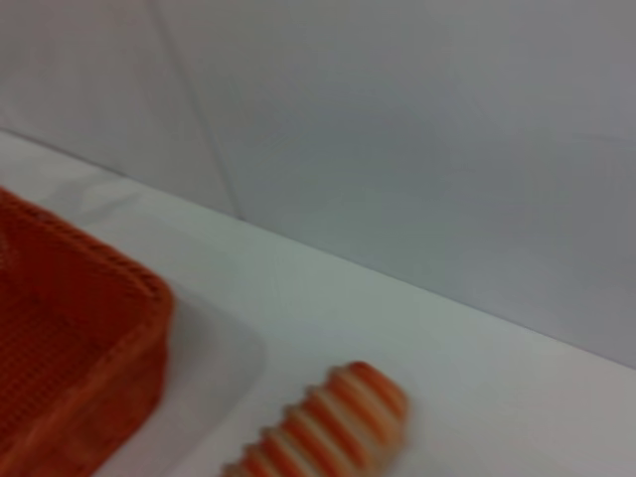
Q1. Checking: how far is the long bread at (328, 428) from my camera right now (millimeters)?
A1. 344

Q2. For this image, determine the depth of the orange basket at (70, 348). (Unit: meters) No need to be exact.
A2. 0.46

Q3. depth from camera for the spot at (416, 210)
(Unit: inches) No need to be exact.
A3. 16

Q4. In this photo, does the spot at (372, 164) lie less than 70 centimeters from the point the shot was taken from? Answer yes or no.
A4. Yes.

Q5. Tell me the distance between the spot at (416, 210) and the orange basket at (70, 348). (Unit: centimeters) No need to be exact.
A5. 28

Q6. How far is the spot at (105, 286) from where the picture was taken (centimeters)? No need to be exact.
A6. 42

